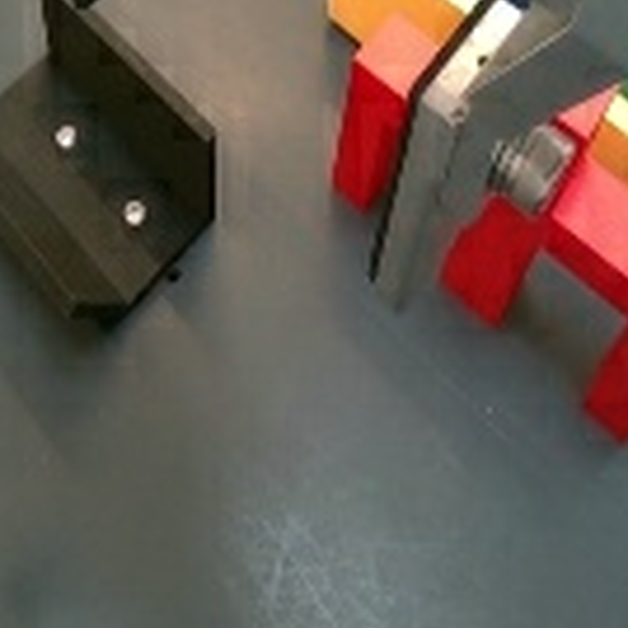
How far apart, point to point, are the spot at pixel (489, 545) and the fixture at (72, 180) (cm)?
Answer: 22.5
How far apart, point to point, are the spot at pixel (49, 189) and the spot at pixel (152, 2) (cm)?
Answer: 11.8
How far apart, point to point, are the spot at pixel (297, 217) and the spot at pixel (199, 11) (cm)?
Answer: 12.1
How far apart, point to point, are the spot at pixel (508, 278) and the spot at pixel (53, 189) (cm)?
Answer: 21.3
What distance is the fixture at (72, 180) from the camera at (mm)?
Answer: 347
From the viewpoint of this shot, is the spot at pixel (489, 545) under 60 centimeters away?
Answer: Yes
